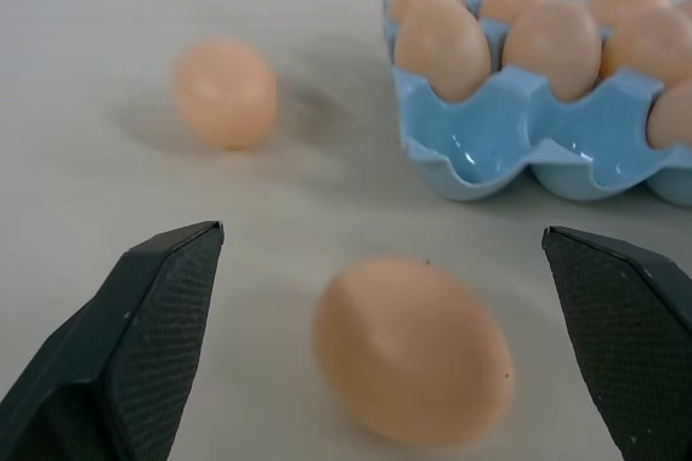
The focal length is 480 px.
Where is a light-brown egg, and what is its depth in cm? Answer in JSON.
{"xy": [441, 45], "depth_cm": 18.8}
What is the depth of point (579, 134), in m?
0.184
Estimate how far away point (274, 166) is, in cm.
19.0
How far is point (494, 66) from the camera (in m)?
0.202
